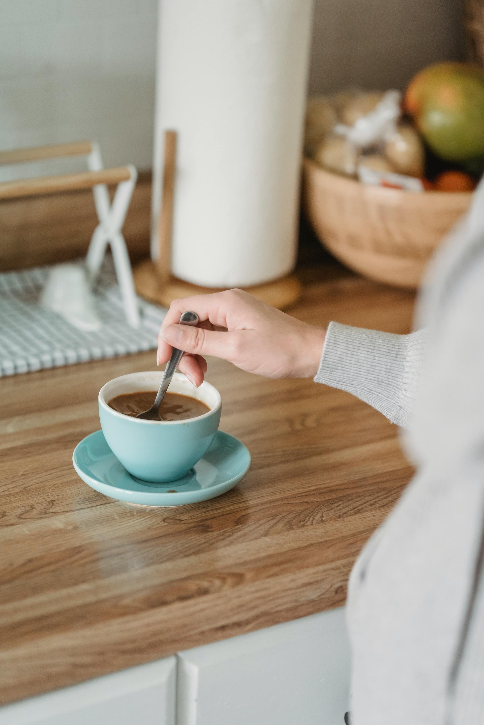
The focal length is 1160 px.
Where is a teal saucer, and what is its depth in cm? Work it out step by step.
Position in the image: (162, 494)
Edge pixels: (77, 473), (245, 473)
Apparent size = 245 - 77 = 168 px
Real size ≈ 13.9 cm
Distance = focal length × real size / apparent size = 1160 × 13.9 / 168 = 96.0 cm
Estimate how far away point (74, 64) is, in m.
1.336
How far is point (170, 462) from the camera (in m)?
0.924
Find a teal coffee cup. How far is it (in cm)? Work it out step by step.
Position in the image: (158, 436)
Edge pixels: (100, 420), (213, 436)
Apparent size = √((213 - 100)² + (436 - 420)²) = 114 px
Real size ≈ 9.1 cm
Distance = focal length × real size / apparent size = 1160 × 9.1 / 114 = 92.6 cm
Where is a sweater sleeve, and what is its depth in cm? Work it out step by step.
Position in the image: (373, 367)
Edge pixels: (324, 342), (416, 389)
Apparent size = √((416 - 324)² + (389 - 342)²) = 103 px
Real size ≈ 8.8 cm
Distance = focal length × real size / apparent size = 1160 × 8.8 / 103 = 99.1 cm
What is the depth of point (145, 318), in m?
1.287
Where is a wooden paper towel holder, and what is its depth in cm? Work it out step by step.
Position in the image: (178, 288)
Edge pixels: (159, 227), (282, 309)
Apparent size = √((282 - 159)² + (309 - 227)²) = 148 px
Real size ≈ 17.1 cm
Distance = focal length × real size / apparent size = 1160 × 17.1 / 148 = 134.0 cm
